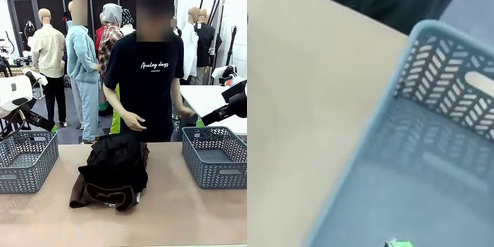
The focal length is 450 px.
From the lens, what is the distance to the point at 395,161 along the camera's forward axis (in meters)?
0.496

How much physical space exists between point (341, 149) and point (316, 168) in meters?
0.036

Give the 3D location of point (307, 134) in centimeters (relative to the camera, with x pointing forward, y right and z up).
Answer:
(48.9, -6.7, -1.2)

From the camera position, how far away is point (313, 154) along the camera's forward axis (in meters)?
0.480

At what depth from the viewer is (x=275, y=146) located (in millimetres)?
474

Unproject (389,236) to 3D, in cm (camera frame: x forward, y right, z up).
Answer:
(45.6, 2.1, -11.4)

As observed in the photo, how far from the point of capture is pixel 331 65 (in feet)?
1.763

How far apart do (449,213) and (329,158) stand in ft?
0.470

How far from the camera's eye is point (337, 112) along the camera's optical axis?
511 millimetres

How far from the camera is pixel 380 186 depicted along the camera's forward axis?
47.8cm

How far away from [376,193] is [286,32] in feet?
0.742

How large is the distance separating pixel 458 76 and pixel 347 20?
0.176 metres

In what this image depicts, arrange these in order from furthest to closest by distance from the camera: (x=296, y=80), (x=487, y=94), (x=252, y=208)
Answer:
(x=296, y=80) > (x=487, y=94) > (x=252, y=208)

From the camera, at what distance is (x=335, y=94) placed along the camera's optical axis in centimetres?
52.1

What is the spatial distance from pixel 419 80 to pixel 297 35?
6.30 inches

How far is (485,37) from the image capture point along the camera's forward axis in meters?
1.865

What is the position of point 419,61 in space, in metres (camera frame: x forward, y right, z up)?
(0.479, 0.053, 0.064)

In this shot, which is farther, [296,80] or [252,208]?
[296,80]

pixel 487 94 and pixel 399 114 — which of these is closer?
pixel 487 94

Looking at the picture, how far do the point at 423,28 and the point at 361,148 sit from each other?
14.5 centimetres

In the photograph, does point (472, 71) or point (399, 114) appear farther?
point (399, 114)

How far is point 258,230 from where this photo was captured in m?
0.429

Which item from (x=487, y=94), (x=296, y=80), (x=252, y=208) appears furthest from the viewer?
(x=296, y=80)
